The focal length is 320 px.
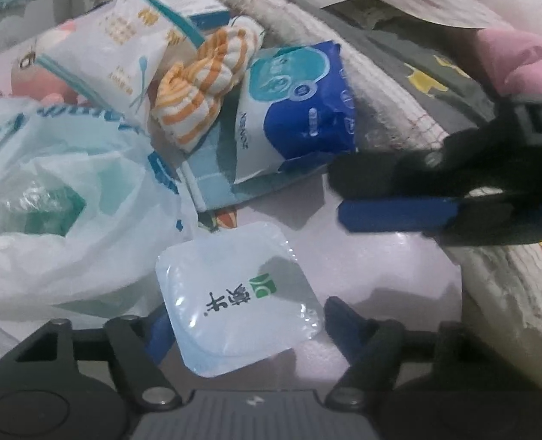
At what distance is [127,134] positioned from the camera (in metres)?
0.15

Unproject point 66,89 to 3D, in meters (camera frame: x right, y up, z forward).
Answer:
(-0.166, 0.108, 0.203)

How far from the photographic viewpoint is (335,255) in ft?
0.76

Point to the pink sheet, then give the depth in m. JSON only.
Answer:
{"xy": [388, 274], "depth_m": 0.232}

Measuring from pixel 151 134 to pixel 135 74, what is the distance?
4.7 centimetres

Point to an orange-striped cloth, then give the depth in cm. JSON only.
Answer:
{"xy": [200, 85], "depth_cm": 21.7}

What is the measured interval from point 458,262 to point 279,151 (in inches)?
7.50

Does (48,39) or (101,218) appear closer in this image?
(101,218)

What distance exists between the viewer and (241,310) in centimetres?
11.8

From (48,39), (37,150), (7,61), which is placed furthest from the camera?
(7,61)

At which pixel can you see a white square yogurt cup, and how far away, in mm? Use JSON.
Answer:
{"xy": [234, 300], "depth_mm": 119}

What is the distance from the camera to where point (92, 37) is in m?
0.17

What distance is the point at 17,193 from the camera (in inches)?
4.23

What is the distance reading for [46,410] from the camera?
4.3cm

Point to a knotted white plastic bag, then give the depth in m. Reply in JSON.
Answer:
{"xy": [37, 201], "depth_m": 0.111}

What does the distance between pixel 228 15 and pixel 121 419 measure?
346mm

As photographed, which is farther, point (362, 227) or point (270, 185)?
point (270, 185)

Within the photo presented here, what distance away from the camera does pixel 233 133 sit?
246 mm

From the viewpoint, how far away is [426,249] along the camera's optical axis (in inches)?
9.91

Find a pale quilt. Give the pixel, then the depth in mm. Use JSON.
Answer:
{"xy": [383, 89], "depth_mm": 260}

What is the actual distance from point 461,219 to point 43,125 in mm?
227

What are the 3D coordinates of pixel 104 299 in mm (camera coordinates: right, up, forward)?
(-72, -35, 121)

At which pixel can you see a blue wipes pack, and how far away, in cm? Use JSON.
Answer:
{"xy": [294, 103], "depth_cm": 21.6}
